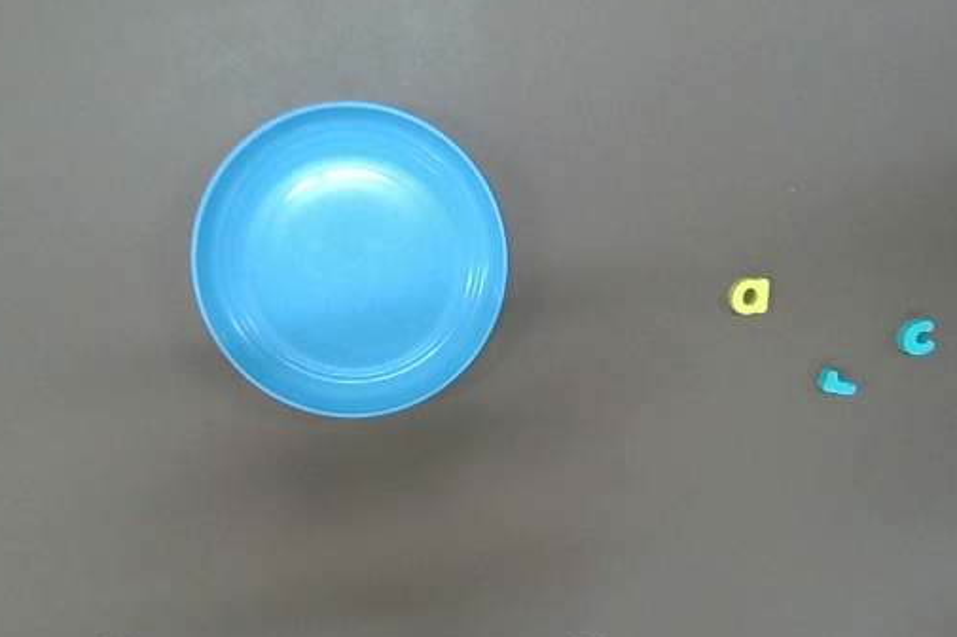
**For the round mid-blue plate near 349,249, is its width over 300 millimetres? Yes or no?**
No

